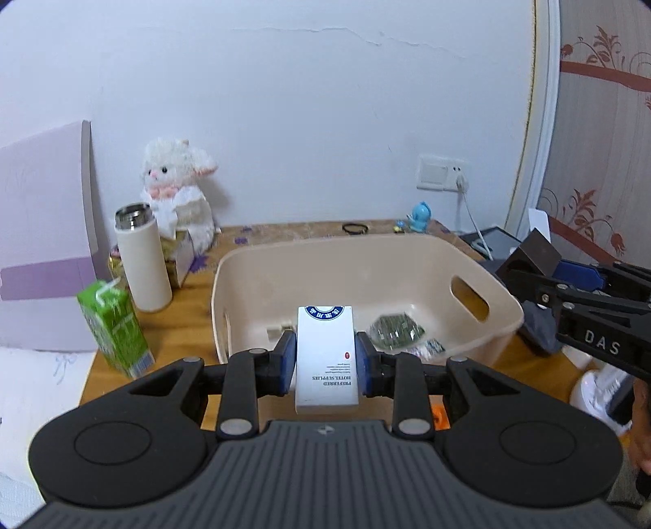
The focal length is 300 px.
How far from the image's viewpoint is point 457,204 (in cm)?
81.4

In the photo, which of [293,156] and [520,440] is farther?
[293,156]

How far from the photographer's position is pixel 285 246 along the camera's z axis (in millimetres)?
358

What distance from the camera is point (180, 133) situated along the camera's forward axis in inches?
21.48

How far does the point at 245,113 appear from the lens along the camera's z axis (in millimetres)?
564

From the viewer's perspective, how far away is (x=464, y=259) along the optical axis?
363 millimetres

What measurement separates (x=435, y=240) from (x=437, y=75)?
494 millimetres

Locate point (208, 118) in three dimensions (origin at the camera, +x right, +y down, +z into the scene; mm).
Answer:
(-244, -305, 548)

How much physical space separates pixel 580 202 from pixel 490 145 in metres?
0.332

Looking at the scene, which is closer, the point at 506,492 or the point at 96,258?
the point at 506,492

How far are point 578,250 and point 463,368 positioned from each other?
916 mm

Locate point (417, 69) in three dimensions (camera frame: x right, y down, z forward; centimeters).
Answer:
(21.8, -46.3, 59.1)

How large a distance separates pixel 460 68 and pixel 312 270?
666 mm

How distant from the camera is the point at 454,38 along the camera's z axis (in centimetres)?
55.8

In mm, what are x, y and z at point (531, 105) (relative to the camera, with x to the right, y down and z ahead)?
(645, -497, 688)

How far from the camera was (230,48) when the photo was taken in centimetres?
48.0

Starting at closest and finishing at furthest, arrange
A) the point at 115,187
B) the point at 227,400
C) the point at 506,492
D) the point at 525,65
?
the point at 506,492
the point at 227,400
the point at 115,187
the point at 525,65

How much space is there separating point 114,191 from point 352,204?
22.78 inches

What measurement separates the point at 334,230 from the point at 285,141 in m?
0.230

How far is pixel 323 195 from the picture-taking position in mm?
705

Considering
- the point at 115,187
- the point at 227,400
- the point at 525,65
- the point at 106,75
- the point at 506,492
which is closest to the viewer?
the point at 506,492

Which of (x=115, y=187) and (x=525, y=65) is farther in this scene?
(x=525, y=65)

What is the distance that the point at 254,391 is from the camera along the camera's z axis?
7.6 centimetres
